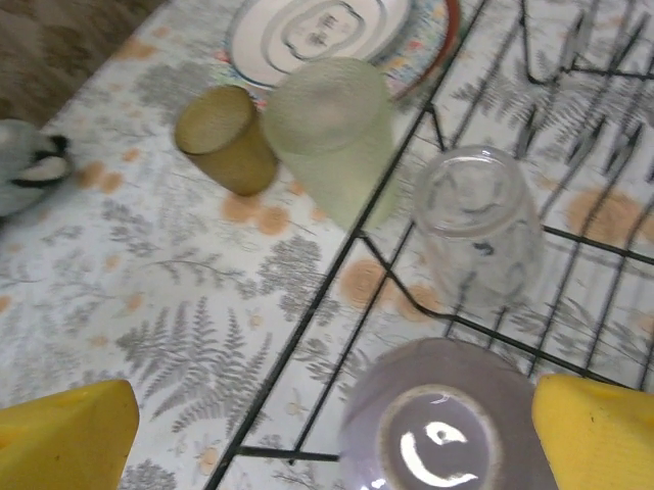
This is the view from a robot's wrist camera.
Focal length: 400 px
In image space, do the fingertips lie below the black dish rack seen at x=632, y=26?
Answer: yes
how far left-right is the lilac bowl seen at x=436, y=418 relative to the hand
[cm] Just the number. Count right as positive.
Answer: 4.6
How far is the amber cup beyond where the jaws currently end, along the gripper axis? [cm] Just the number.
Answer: 27.9
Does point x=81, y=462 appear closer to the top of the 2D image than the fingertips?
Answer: no
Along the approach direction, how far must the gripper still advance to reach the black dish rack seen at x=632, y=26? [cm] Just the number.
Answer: 31.7
